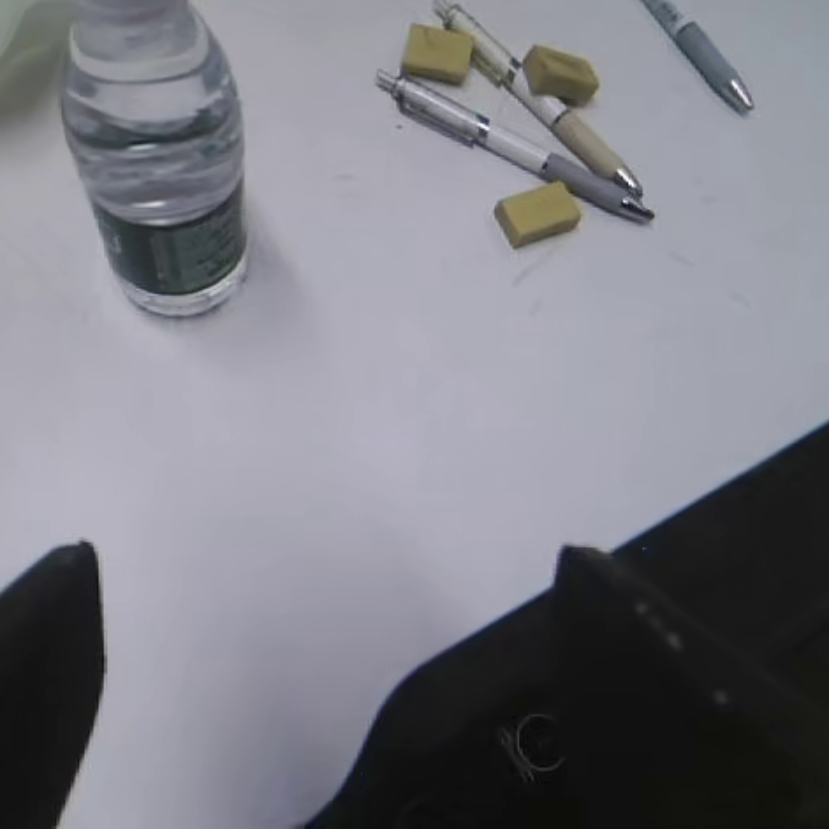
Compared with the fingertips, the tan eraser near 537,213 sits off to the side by 100 millimeters right.
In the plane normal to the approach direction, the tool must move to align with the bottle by 49 millimeters left and 61 millimeters up.
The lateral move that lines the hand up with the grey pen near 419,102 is 50 millimeters right.
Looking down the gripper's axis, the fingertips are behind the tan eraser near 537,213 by 291 millimeters.
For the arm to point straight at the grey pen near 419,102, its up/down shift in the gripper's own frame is 48 millimeters up.
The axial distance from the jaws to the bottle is 169 millimeters.
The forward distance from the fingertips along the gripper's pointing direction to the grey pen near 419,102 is 336 millimeters.
